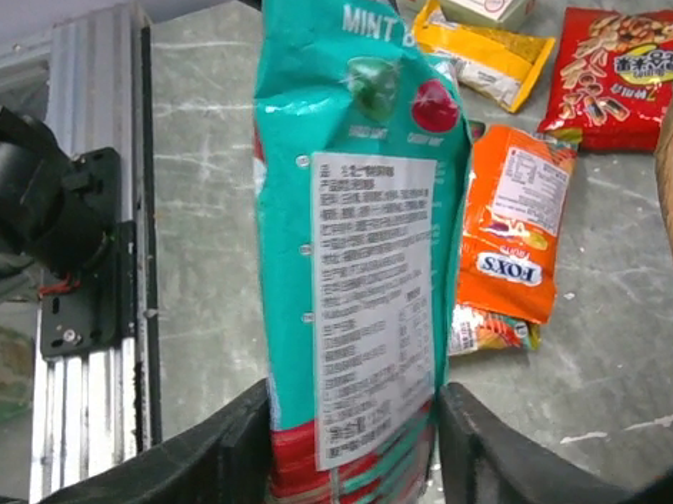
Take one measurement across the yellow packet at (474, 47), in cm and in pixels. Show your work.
True size ≈ 12.2 cm
Opposite edges: (415, 17), (538, 79)
Size in the image = √((538 - 415)² + (79 - 17)²) = 138 px
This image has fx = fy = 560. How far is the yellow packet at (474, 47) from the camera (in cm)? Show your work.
Distance = focal length × true size / size in the image = 560 × 12.2 / 138 = 49.5 cm
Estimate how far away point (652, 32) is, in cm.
43.9
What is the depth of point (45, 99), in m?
0.622
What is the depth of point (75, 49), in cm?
59.0
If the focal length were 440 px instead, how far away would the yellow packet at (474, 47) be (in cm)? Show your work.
Distance = focal length × true size / size in the image = 440 × 12.2 / 138 = 38.9 cm
